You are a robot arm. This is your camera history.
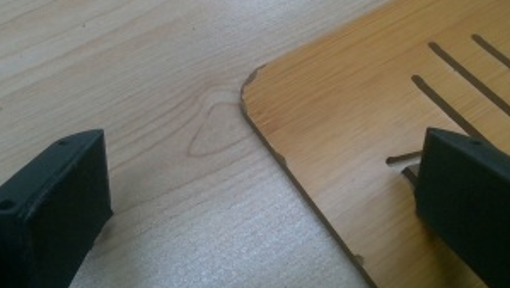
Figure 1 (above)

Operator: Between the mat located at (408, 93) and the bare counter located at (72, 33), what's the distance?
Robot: roughly 0.120 m
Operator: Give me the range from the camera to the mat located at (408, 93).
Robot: roughly 0.121 m
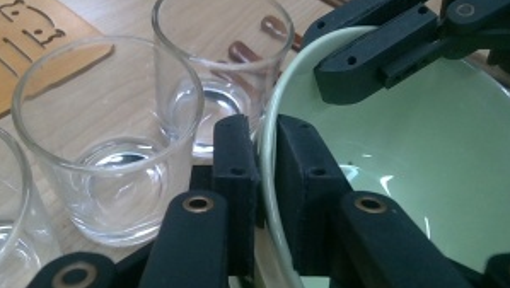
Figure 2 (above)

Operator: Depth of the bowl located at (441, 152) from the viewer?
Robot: roughly 0.170 m
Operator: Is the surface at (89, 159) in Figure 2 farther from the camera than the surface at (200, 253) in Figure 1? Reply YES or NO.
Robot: YES
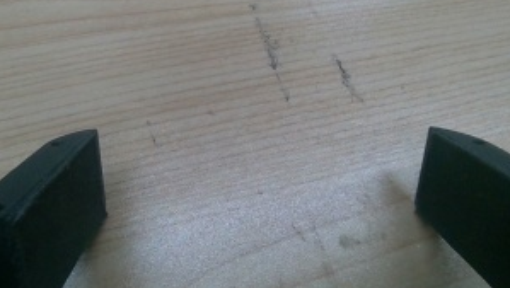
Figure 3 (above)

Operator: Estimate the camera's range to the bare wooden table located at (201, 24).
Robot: roughly 0.128 m
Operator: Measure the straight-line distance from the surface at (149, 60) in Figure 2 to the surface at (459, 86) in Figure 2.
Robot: roughly 0.137 m
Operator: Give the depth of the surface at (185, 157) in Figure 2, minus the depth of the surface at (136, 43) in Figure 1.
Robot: 0.024 m
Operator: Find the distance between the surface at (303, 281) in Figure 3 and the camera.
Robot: roughly 0.095 m
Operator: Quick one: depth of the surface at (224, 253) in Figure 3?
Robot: roughly 0.096 m
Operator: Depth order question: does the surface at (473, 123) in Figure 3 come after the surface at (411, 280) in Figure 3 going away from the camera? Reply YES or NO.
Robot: YES
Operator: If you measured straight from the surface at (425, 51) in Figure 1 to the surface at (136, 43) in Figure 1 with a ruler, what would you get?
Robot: roughly 0.101 m
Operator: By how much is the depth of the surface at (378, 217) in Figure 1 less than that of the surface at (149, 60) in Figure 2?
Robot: 0.075 m
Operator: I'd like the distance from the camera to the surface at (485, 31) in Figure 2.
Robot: roughly 0.119 m
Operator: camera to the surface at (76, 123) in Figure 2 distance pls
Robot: roughly 0.190 m
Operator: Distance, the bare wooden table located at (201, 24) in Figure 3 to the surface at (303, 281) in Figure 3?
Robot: roughly 0.089 m
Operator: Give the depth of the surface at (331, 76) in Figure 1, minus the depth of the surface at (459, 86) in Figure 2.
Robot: -0.028 m
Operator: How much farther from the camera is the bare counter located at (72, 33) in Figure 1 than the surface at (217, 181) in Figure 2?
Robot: 0.054 m
